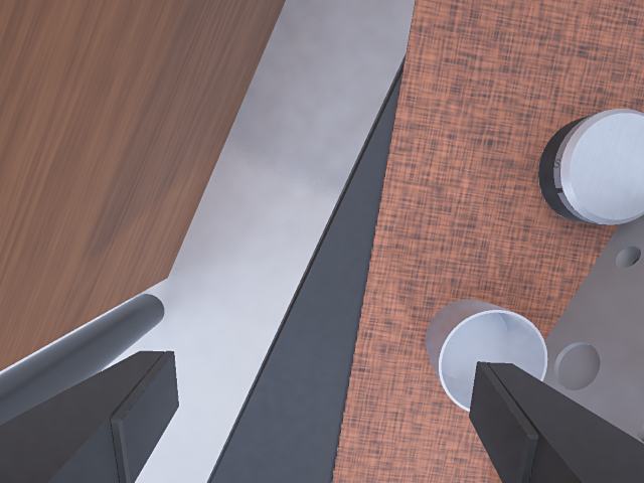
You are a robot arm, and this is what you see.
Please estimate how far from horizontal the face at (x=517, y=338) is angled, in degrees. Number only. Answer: 83
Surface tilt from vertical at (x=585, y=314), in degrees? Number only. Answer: 0
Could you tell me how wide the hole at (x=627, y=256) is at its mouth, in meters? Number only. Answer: 0.019
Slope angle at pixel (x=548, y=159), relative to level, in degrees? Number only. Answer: 90
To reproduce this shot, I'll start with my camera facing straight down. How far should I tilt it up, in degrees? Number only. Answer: 7
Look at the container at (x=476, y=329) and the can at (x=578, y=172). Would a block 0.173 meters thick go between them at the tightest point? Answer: Nope.
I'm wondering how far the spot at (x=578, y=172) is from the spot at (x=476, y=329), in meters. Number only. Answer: 0.143
